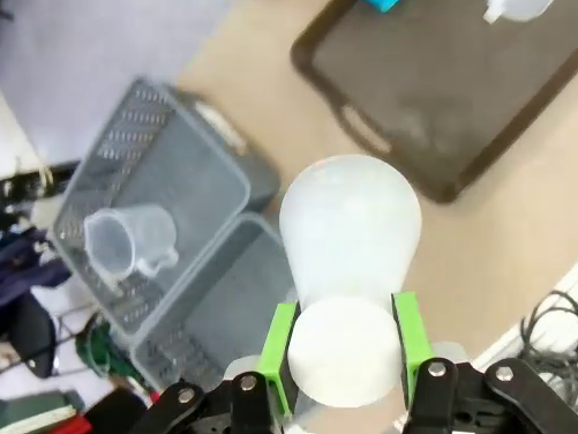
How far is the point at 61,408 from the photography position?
111.6cm

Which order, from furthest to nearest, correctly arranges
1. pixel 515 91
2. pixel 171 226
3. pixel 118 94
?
pixel 118 94 → pixel 171 226 → pixel 515 91

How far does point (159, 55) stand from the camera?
1648 mm

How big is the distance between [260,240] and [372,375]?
1.580 ft

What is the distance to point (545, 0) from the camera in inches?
13.50

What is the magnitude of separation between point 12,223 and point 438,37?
2097mm

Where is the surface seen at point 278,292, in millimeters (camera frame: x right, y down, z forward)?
(-15, 109, 601)

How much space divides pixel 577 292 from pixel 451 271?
28.2 centimetres

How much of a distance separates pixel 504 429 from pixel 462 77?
0.48 meters

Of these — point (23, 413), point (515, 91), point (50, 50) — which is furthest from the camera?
point (50, 50)

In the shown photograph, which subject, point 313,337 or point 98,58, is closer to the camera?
point 313,337

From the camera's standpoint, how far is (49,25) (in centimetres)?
186.4

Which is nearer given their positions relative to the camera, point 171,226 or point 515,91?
point 515,91

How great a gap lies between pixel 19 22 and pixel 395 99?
2.49 m

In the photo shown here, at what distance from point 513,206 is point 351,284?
431 mm

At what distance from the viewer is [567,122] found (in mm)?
439

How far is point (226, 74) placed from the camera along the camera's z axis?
0.58m

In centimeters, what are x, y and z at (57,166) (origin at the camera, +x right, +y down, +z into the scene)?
(-83.7, -17.6, 134.6)

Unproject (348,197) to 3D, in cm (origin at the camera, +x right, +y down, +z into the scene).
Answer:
(2.8, -0.9, 19.4)

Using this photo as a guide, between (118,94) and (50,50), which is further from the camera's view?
(50,50)

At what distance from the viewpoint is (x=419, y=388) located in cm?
9.6

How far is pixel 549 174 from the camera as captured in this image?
458 millimetres

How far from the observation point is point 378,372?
122mm
